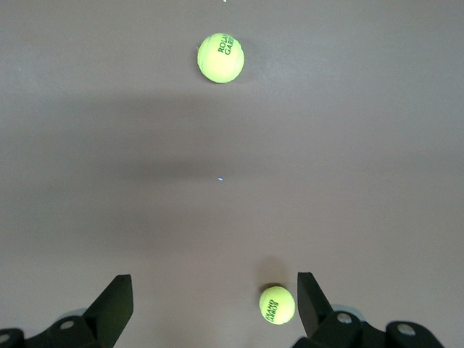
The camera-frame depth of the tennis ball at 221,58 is 38.9 cm.
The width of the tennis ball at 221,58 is 6.5 cm.
